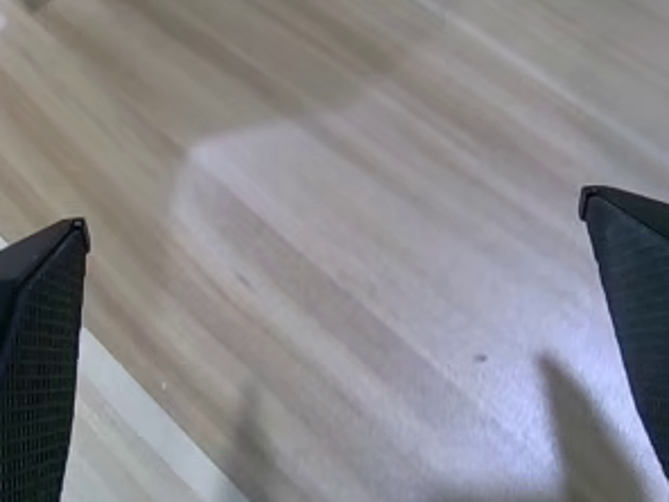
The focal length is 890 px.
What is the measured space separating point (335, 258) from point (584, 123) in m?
0.076

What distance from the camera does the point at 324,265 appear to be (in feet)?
0.804

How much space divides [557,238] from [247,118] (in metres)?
0.095

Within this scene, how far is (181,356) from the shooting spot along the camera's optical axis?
0.248 metres

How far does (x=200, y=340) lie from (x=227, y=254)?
2.5cm

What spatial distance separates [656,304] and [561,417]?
0.390ft

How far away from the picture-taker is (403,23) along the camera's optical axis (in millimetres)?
257

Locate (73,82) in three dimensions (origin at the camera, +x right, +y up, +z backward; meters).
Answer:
(-0.083, 0.054, -0.277)

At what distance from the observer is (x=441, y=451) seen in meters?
0.227

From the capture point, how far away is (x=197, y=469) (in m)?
0.240

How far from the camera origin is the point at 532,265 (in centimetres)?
23.3

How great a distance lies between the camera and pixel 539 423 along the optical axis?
224 mm

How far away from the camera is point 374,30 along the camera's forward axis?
259mm

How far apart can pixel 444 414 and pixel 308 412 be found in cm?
3.5

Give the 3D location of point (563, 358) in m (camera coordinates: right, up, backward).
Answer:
(0.057, -0.026, -0.226)

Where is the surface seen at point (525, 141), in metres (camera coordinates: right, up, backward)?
(0.051, 0.030, -0.241)

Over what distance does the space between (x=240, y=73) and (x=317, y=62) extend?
0.94 inches

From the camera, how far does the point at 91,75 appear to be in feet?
0.906
